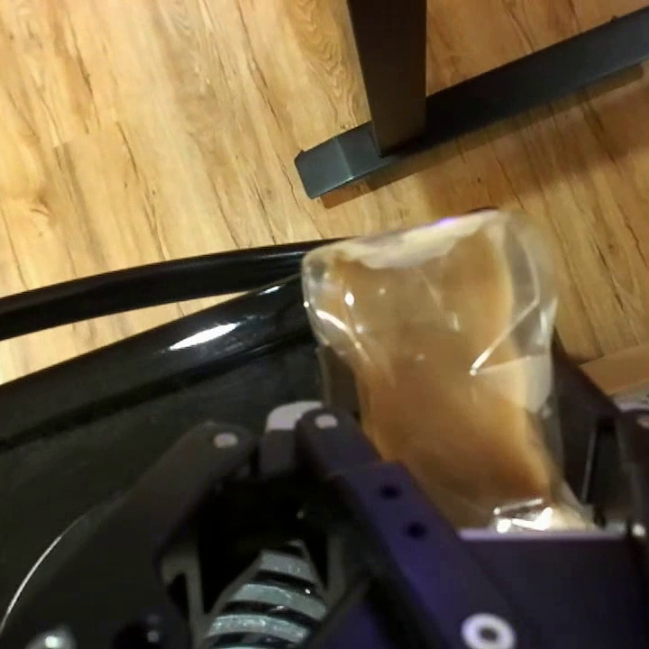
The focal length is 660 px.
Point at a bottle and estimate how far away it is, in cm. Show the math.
Position in the image: (443, 361)
Edge pixels: (332, 402), (553, 367)
Span in pixels = √((553 - 332)² + (402 - 367)²) = 224 px
Actual span ≈ 5.3 cm
Distance = focal length · actual span / span in pixels = 660 · 5.3 / 224 = 15.6 cm
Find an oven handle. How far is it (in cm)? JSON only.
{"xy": [19, 297], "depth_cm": 37.2}
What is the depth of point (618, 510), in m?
0.116
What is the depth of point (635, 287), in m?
1.108
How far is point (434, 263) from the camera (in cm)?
16.1
